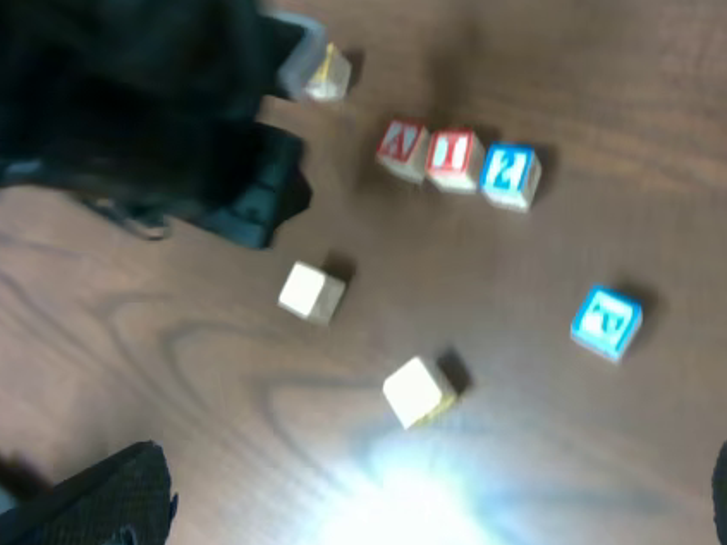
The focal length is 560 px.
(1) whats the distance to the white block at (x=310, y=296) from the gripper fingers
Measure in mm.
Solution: 313 millimetres.
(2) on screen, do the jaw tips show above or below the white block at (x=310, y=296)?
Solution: Below.
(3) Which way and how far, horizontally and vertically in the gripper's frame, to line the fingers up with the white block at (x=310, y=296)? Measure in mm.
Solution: 89 millimetres left / 104 millimetres down.
